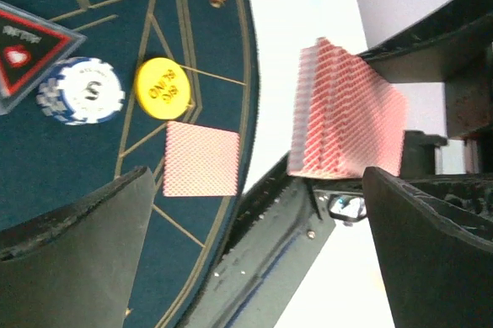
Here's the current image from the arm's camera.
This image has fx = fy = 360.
(1) gripper axis vs the yellow BIG BLIND disc at pixel <163, 89>: inside 2 inches? Return JSON.
Solution: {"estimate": false}
(2) Do I correct left or right to get aligned with the triangular marker at pixel <16, 43>? Return JSON.
Solution: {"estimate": "left"}
(3) Along the approach axis, how far is the triangular marker at pixel <16, 43> ahead of the jaws (inches)? Round it. Return JSON.
Solution: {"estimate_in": 4}
(4) How far must I push the gripper forward so the fingertips line up with the yellow BIG BLIND disc at pixel <163, 89> (inches)? Round it. Return JSON.
Solution: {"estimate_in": 5}
